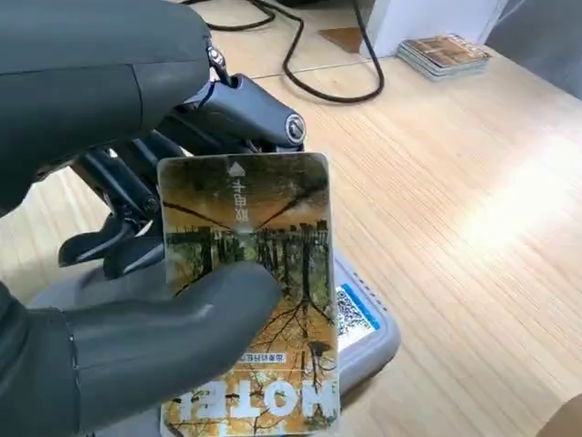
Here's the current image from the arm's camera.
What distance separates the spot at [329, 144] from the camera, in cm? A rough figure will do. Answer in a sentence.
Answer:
The camera is separated from the spot at [329, 144] by 28 centimeters.
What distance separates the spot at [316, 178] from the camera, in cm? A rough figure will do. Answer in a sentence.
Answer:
The camera is separated from the spot at [316, 178] by 12 centimeters.
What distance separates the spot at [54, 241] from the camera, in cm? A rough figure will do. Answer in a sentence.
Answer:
The camera is separated from the spot at [54, 241] by 18 centimeters.
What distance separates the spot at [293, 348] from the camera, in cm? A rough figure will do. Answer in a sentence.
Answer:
The camera is separated from the spot at [293, 348] by 11 centimeters.
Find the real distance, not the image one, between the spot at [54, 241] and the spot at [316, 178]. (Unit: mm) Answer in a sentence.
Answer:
In the real scene, the spot at [54, 241] and the spot at [316, 178] are separated by 133 millimeters, point to point.
